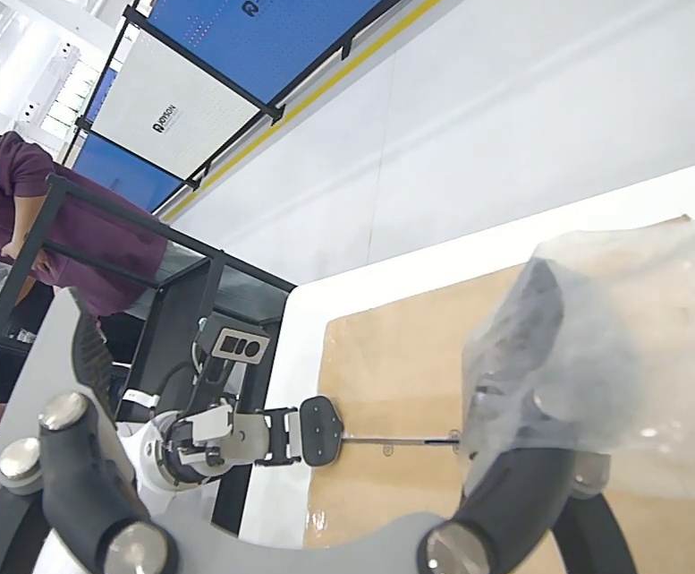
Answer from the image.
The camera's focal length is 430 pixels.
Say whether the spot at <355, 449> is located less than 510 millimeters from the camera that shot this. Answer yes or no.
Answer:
Yes
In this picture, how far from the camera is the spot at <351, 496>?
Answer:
About 36.4 centimeters
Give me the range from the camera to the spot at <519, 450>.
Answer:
About 7.8 centimeters
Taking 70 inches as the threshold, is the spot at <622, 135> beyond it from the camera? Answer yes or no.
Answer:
No
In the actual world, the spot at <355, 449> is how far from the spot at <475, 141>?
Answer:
About 136.2 centimeters
